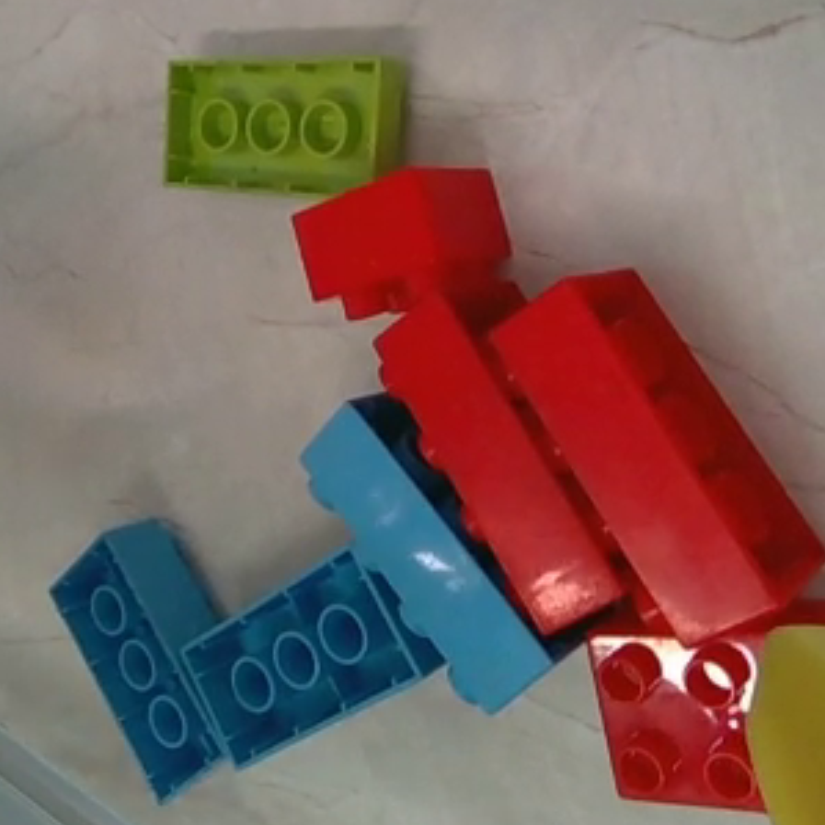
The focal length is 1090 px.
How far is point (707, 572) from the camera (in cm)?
17.6
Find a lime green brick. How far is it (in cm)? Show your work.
Pixel: (274, 125)
Edge pixels: (285, 62), (285, 191)
Size in the image = 191 − 62 = 129 px
Real size ≈ 3.0 cm
Depth = focal length × real size / size in the image = 1090 × 3.0 / 129 = 25.3 cm
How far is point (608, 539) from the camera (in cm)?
19.0
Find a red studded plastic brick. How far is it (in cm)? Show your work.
Pixel: (420, 233)
Edge pixels: (302, 253), (505, 229)
Size in the image = √((505 − 302)² + (253 − 229)²) = 204 px
Real size ≈ 4.2 cm
Depth = focal length × real size / size in the image = 1090 × 4.2 / 204 = 22.4 cm
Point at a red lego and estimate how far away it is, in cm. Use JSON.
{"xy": [702, 522], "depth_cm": 17.7}
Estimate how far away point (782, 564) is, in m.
0.176
